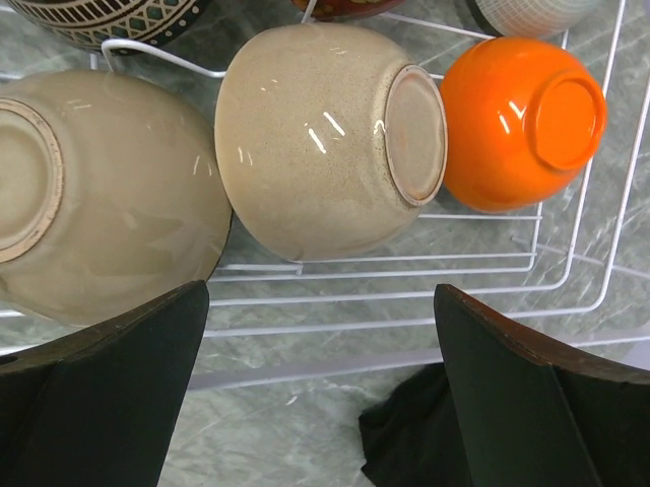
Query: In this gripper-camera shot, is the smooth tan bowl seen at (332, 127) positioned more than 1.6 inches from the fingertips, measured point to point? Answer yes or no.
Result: Yes
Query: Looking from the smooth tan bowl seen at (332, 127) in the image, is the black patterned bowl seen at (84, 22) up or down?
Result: up
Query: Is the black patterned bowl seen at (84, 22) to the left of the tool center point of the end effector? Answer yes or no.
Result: Yes
